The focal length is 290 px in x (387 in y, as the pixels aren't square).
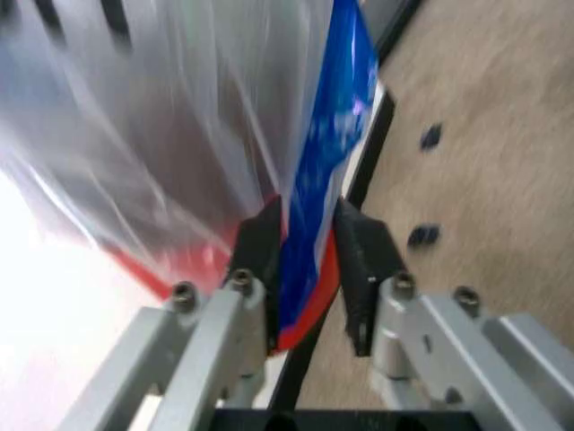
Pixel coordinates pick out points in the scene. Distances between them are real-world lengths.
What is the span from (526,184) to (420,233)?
0.505ft

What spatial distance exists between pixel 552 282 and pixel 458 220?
5.93 inches

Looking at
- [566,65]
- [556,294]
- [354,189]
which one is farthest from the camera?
[354,189]

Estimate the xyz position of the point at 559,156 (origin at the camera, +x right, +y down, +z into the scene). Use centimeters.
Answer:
(38.3, -6.3, 40.1)

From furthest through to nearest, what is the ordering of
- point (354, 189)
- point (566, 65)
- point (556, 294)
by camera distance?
point (354, 189), point (566, 65), point (556, 294)

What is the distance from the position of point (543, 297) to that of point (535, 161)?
6.82 inches

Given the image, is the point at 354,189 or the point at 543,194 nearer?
the point at 543,194

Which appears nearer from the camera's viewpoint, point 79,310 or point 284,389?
point 79,310

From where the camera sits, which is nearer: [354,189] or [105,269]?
[105,269]

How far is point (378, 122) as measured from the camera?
2.492 ft

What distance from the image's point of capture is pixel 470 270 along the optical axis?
1.367 ft

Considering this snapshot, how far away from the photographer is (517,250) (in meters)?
0.381

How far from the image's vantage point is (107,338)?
1.245ft

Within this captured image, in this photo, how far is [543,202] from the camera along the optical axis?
1.268ft

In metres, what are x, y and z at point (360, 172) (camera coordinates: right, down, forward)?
(0.182, -0.079, 0.699)

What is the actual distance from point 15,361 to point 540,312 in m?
0.602

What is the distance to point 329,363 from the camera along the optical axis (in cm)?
52.6

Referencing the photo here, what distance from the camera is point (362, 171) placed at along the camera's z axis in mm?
704

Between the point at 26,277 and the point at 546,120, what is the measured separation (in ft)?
2.416

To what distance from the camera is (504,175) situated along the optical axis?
17.74 inches

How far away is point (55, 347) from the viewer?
0.349 m

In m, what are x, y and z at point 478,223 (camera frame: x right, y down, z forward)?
(0.300, 0.007, 0.444)

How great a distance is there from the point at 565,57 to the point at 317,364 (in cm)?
57.1
